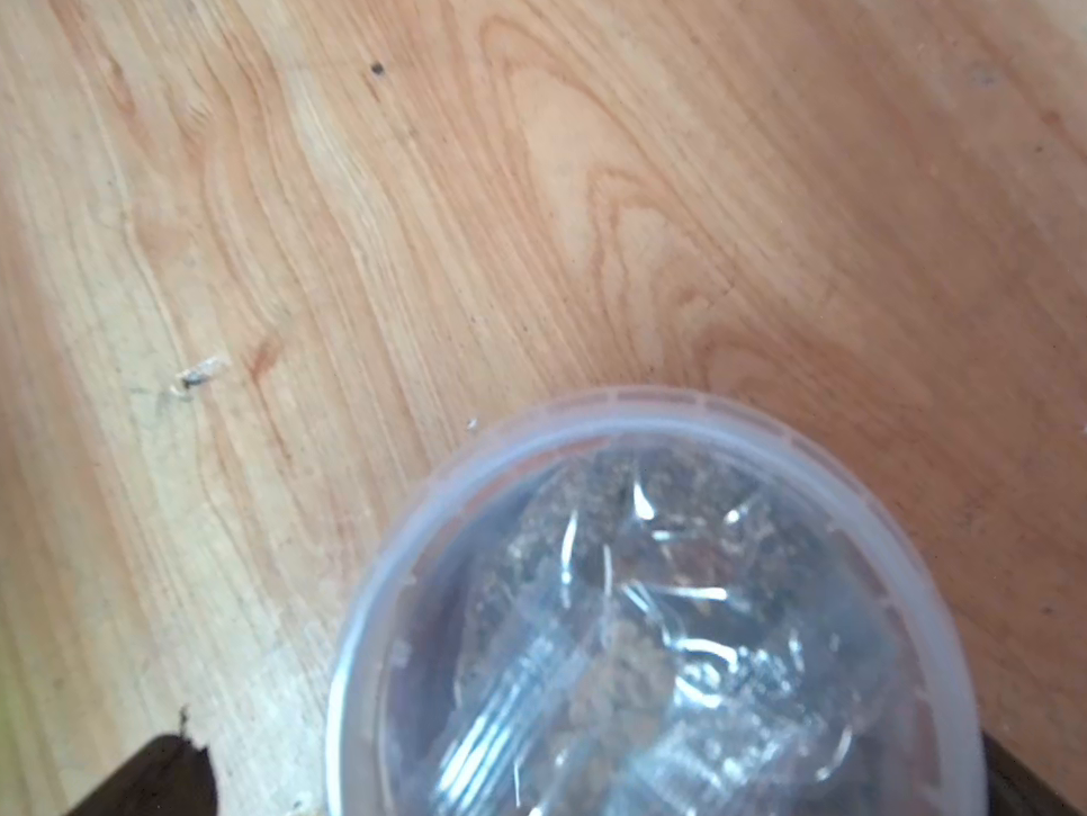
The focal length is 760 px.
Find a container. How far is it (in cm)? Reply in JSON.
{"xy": [659, 765], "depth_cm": 7.9}
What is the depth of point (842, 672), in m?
0.078
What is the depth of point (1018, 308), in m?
0.147
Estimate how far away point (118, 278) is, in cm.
16.7
